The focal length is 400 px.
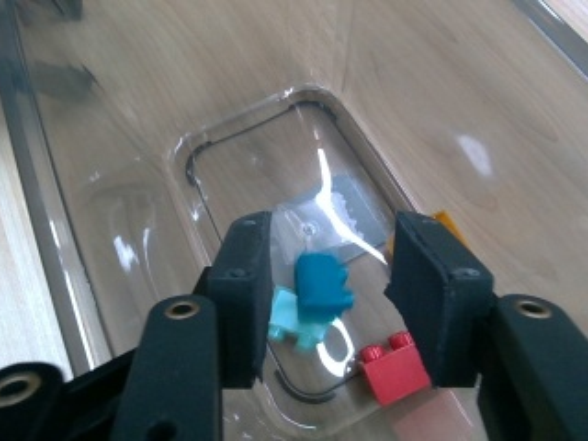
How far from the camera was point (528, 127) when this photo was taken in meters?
0.254

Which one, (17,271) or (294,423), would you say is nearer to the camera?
(294,423)

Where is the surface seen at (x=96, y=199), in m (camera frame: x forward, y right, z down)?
(0.255, -0.125, -0.013)

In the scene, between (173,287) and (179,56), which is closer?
(173,287)

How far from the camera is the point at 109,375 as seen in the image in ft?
0.210

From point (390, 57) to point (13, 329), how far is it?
29.3cm

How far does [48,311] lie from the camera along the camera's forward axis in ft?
0.756

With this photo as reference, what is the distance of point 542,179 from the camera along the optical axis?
0.241 m

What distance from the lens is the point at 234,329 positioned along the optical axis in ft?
0.243

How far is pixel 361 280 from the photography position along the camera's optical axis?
0.733ft

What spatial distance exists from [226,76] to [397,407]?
0.235 meters

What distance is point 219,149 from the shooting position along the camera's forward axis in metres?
0.261

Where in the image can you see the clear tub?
[50, 228]

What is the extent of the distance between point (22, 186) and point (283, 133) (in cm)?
17.2

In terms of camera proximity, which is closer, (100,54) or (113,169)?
(113,169)

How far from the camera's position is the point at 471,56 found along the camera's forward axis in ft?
0.911

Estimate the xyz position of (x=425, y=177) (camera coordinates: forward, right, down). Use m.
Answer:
(0.246, 0.081, -0.027)

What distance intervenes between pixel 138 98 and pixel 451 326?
0.272 meters
